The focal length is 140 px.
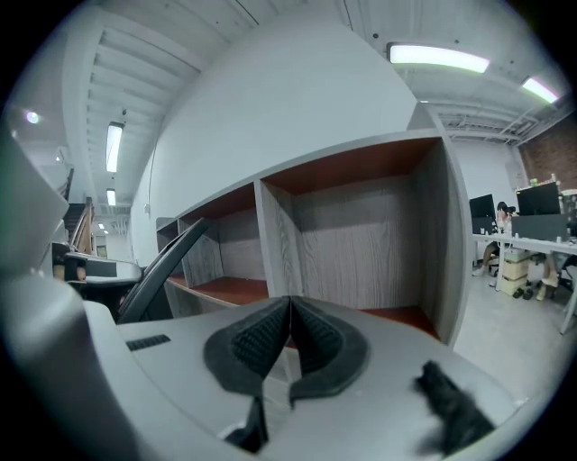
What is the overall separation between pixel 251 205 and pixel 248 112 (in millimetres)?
351

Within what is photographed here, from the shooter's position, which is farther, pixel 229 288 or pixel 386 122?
pixel 229 288

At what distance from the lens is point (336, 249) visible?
0.891 feet

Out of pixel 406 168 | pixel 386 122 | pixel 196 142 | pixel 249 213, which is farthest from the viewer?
pixel 196 142

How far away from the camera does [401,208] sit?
21.3 cm

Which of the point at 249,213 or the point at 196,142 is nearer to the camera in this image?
the point at 249,213

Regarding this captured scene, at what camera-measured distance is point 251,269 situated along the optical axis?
0.377m

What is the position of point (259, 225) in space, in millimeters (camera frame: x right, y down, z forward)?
(-46, -8, 191)

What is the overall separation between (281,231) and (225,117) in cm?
55.7

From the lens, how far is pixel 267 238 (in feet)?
0.620

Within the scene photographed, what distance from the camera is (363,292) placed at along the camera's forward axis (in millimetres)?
250

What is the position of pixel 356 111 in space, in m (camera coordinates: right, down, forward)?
(0.149, -0.276, 0.234)

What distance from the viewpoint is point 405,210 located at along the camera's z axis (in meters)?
0.210

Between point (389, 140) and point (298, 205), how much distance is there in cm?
21.3

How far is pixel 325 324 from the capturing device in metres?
0.067

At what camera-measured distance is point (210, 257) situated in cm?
40.1

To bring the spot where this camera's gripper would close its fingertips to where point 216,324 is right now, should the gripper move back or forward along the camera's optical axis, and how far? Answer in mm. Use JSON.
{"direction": "back", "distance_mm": 48}

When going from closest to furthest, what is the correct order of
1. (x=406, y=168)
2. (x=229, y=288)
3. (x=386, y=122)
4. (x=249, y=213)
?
1. (x=406, y=168)
2. (x=386, y=122)
3. (x=229, y=288)
4. (x=249, y=213)

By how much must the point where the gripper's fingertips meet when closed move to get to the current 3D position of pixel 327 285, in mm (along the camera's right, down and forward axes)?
(87, 68, 176)

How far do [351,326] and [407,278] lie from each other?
24.9 centimetres

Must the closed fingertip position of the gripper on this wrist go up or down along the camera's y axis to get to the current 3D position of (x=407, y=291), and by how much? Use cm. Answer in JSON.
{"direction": "down", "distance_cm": 6.8}

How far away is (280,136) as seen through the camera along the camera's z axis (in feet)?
1.042

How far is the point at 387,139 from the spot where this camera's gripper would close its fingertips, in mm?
191

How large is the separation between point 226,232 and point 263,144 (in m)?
0.292

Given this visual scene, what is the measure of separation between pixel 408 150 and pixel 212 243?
20.67 inches

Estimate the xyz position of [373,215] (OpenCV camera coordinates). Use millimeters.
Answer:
(158, -29, 237)

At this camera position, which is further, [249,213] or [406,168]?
[249,213]
